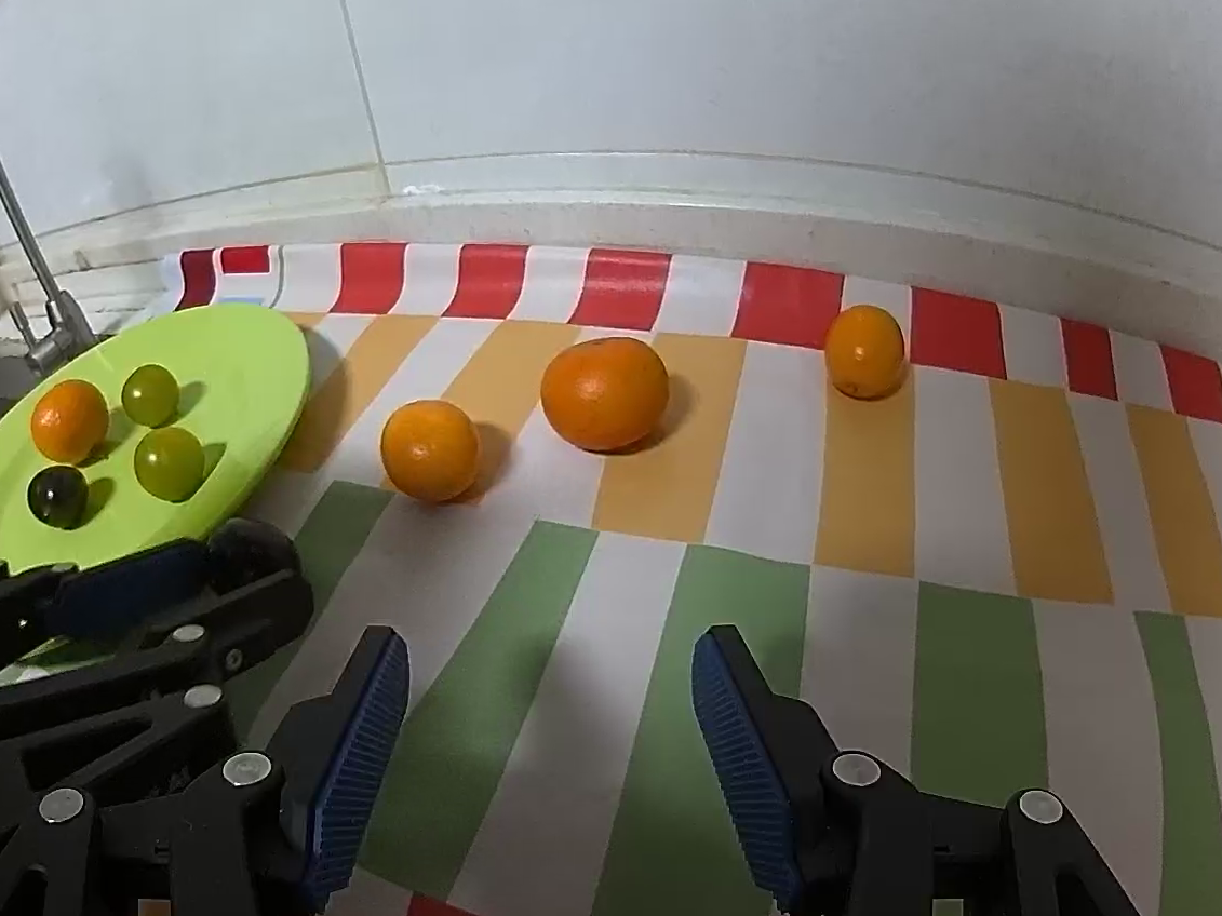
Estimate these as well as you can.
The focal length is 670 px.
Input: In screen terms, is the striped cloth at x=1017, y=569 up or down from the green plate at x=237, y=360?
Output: down
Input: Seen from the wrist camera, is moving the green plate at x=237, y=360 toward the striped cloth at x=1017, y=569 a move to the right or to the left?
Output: right
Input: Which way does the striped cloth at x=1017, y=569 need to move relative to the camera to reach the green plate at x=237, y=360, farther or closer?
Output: farther
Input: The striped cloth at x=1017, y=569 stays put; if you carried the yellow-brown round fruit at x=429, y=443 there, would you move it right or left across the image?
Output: right
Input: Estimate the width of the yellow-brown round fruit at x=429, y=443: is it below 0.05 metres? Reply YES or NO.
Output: YES
